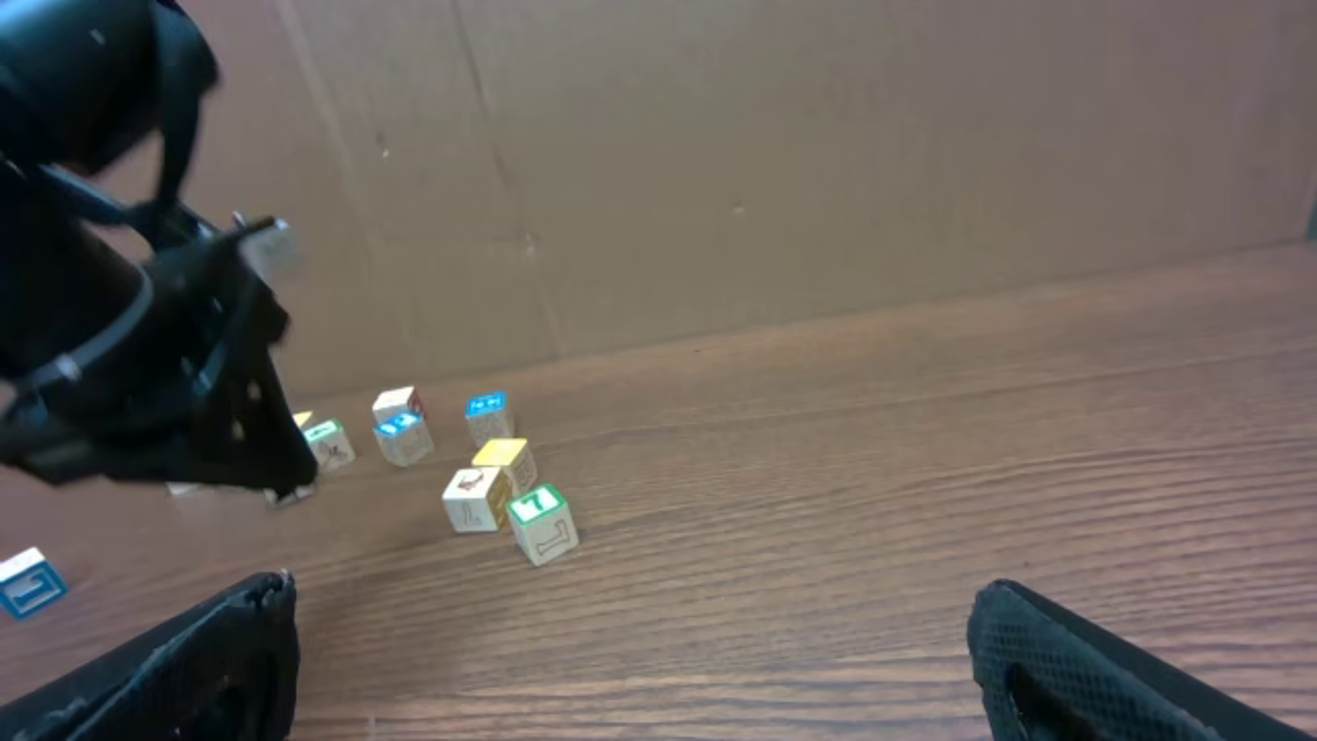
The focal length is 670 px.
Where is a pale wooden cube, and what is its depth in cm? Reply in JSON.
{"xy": [478, 492], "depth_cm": 41.4}
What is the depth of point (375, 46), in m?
0.54
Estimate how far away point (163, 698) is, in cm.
6.4
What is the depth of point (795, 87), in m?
0.53
